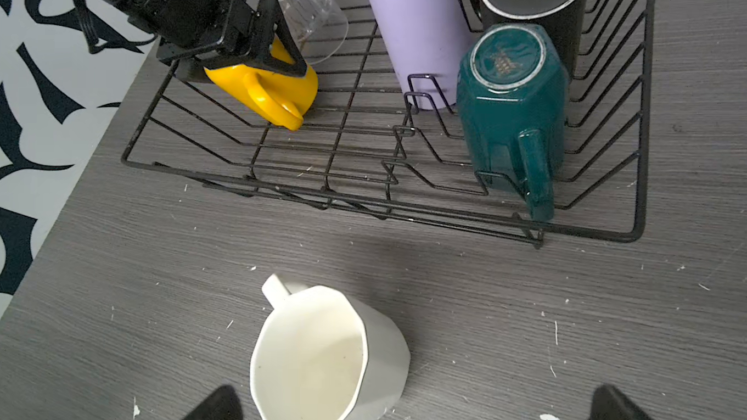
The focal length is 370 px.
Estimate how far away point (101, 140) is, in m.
0.585
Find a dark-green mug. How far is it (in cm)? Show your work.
Position in the image: (512, 71)
Endpoints: (460, 117), (563, 124)
Span in the image = √((563 − 460)² + (124 − 117)²) = 103 px
Physical span ≈ 6.9 cm
Depth = focal length × physical span / span in the image = 370 × 6.9 / 103 = 24.8 cm
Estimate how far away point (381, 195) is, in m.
0.388
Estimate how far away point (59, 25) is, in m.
0.580
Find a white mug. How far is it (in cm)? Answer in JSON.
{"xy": [329, 359], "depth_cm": 30.0}
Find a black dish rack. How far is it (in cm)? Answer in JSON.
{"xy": [376, 157], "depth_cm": 40.4}
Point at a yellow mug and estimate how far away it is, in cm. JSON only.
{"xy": [277, 96], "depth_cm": 38.6}
